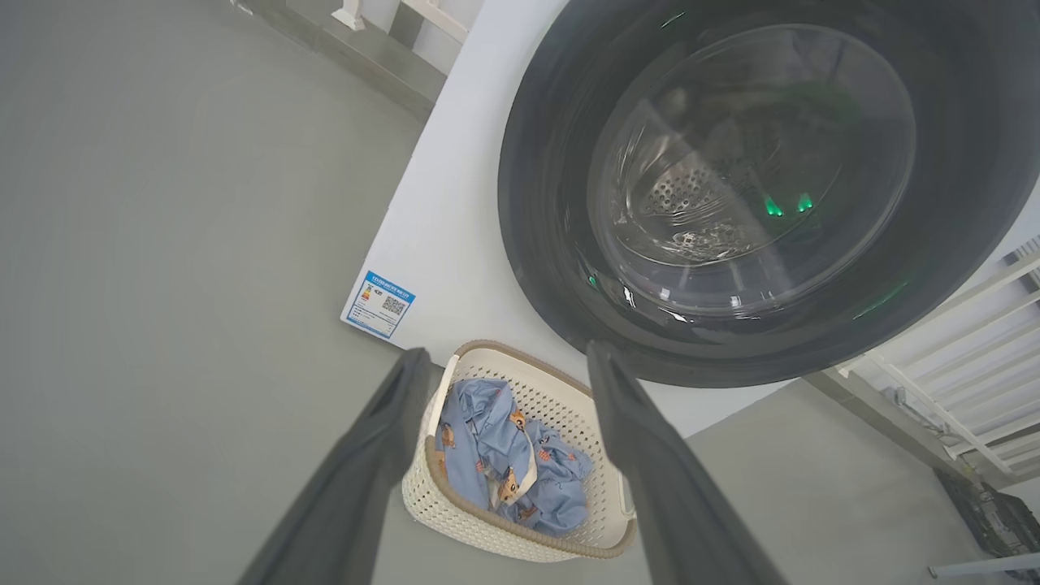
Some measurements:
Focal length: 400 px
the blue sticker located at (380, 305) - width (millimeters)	64
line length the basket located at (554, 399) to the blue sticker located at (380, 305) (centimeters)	27.5
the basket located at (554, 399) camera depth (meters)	0.580
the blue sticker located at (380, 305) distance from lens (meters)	0.521
